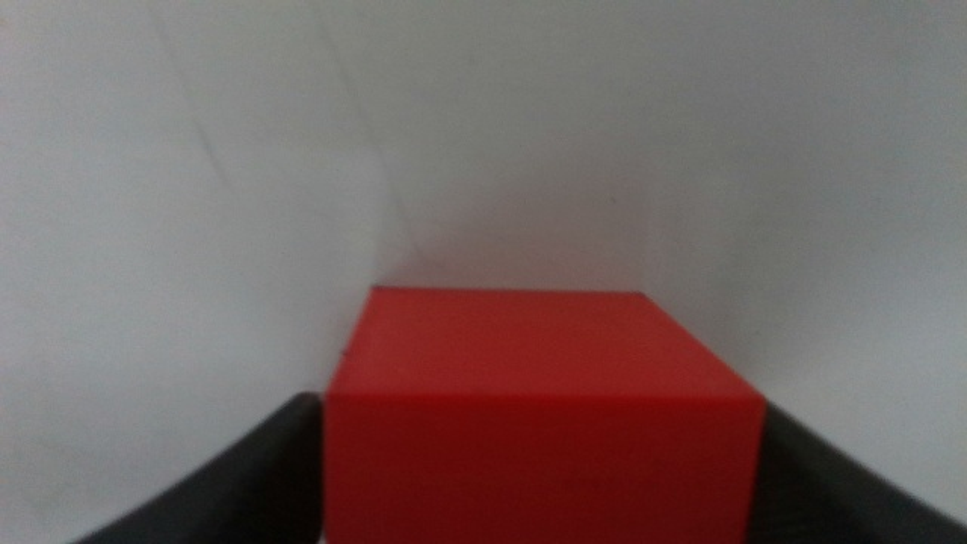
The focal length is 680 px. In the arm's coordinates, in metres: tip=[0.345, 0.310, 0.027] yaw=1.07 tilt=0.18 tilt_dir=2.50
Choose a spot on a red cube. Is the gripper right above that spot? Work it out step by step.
Red cube: pixel (541, 420)
Going straight down, the gripper lands at: (521, 452)
Error right in the picture: about 0.000 m
Error up in the picture: about 0.017 m
Picture right, in the arm's axes = (cos(yaw), sin(yaw)) = (cos(1.07), sin(1.07)) = (0.480, 0.877)
Picture up, in the arm's axes = (-sin(yaw), cos(yaw)) = (-0.877, 0.480)
Move = error right * picture right + error up * picture up = 0.000 * (0.480, 0.877) + 0.017 * (-0.877, 0.480) = (-0.015, 0.008) m
New position = tip + move = (0.345, 0.310) + (-0.015, 0.008) = (0.330, 0.318) m
Distance to move = sqrt((-0.015)^2 + 0.008^2) = 0.017 m
Lined up (within 0.02 m)? 0.017 < 0.02, so yes
